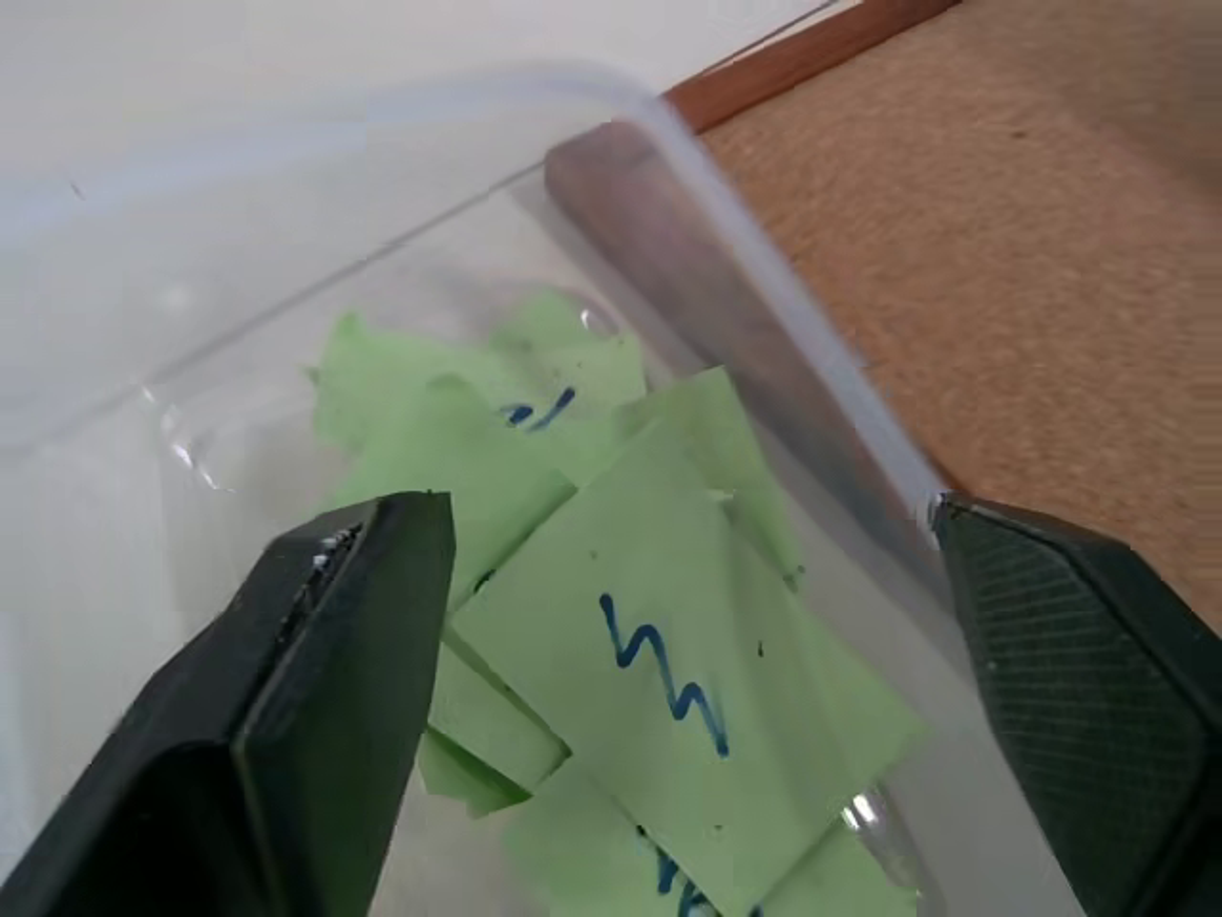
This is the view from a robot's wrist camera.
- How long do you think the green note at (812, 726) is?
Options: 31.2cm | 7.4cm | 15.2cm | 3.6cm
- 7.4cm
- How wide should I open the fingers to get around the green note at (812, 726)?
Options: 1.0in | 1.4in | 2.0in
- 2.0in
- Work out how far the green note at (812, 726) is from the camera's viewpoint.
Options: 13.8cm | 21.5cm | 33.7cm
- 13.8cm
